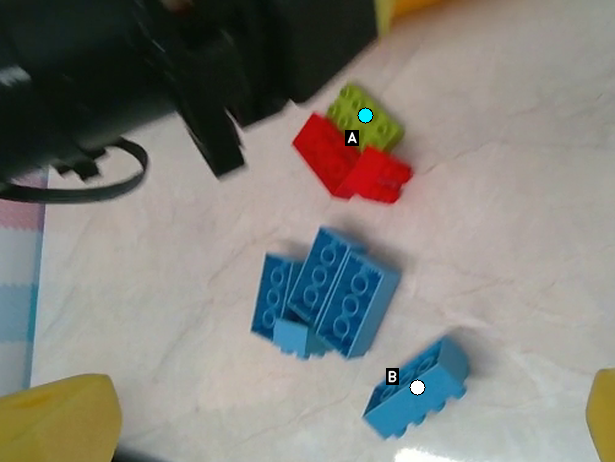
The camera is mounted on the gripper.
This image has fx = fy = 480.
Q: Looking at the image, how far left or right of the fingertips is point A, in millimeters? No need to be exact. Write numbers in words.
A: Right thirteen millimetres
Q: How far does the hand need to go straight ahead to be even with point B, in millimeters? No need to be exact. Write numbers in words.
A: One hundred twenty-nine millimetres
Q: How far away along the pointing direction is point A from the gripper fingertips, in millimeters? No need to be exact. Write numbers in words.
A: Two hundred sixty-eight millimetres
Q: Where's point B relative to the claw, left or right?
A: Right
